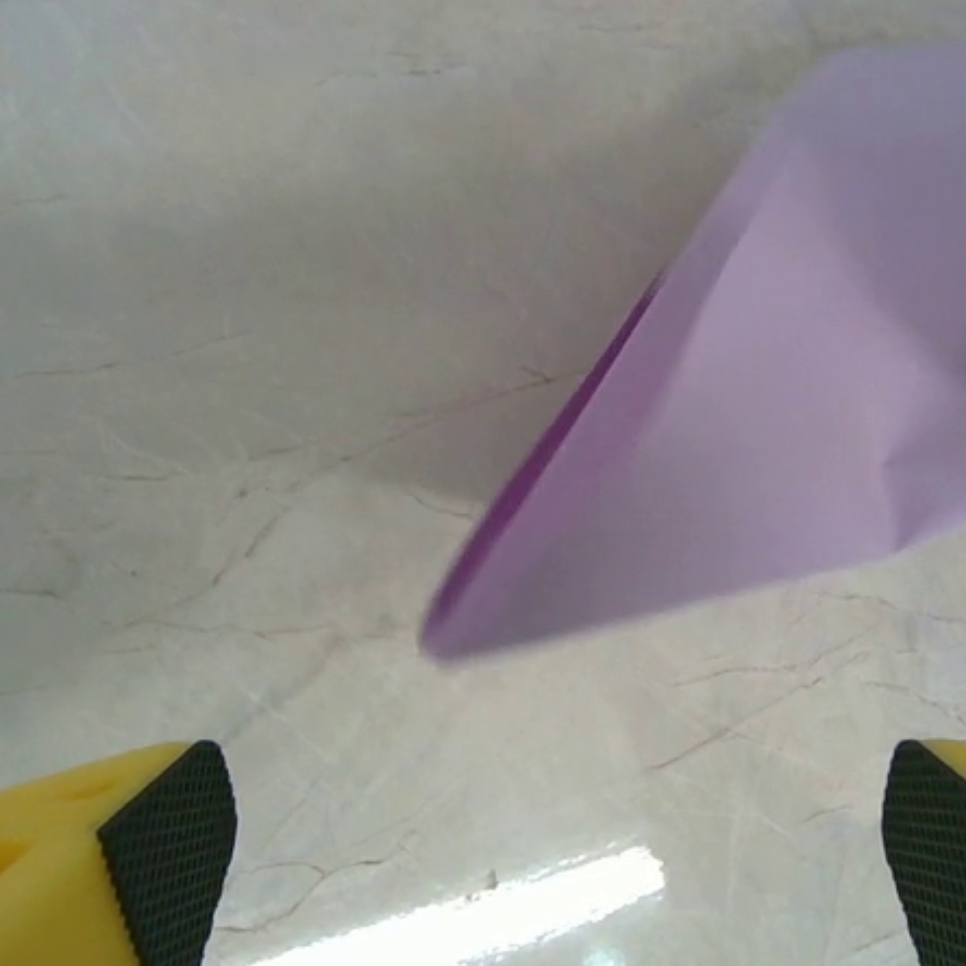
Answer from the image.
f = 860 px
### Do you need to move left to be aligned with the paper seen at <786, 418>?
no

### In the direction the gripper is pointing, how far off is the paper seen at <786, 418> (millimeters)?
86 millimeters

